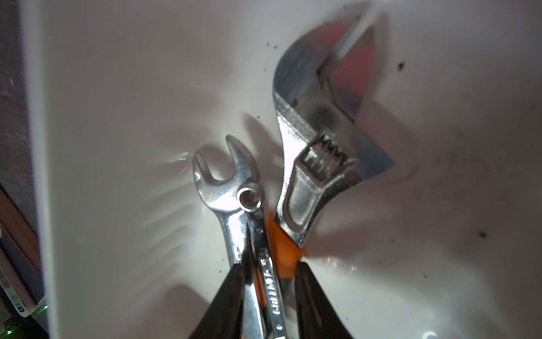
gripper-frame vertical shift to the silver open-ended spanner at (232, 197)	3.4 cm up.
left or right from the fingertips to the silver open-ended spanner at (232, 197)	Left.
